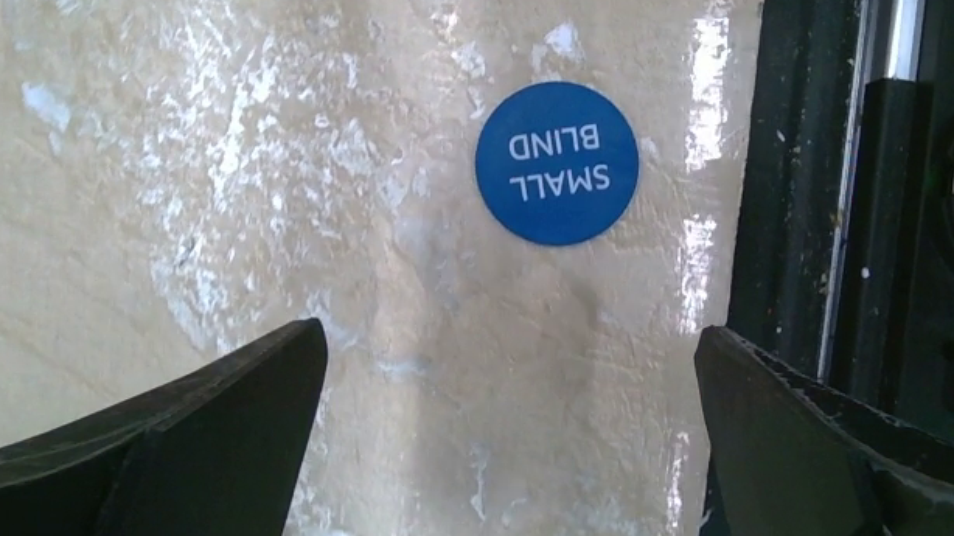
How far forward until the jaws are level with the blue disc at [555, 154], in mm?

70 millimetres

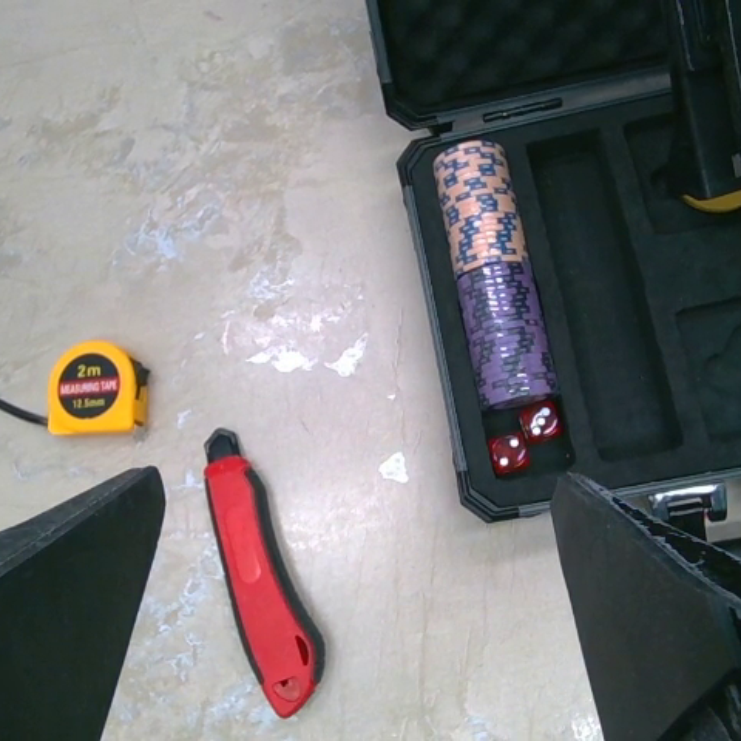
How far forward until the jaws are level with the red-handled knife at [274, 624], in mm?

58 millimetres

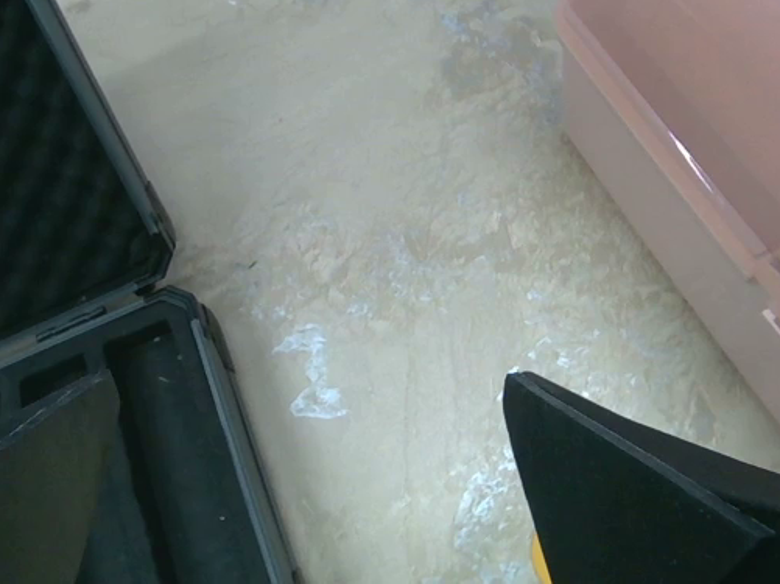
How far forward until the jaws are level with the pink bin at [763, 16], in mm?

133 millimetres

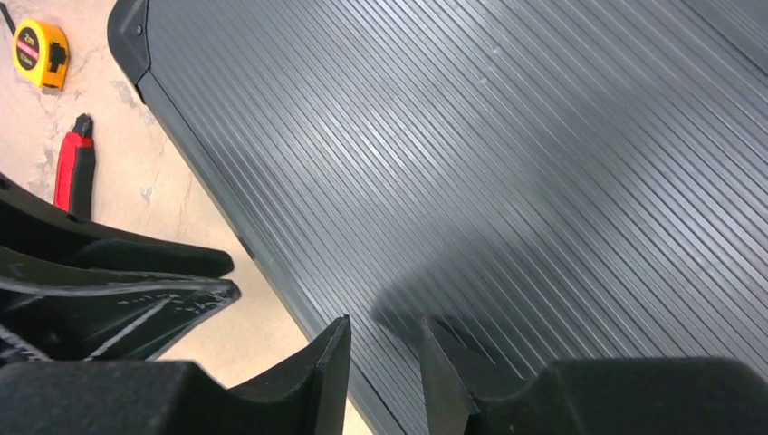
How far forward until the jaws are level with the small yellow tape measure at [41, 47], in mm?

303 millimetres

